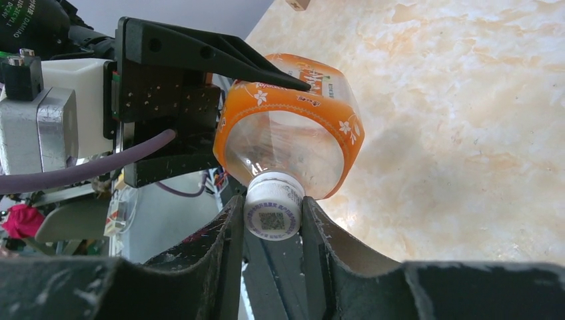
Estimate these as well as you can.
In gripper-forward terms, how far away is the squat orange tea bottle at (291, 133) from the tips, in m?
Roughly 0.043 m.
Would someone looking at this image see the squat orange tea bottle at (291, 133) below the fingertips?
No.
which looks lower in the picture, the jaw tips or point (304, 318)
Point (304, 318).
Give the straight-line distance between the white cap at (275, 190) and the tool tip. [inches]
Roughly 0.6 in.
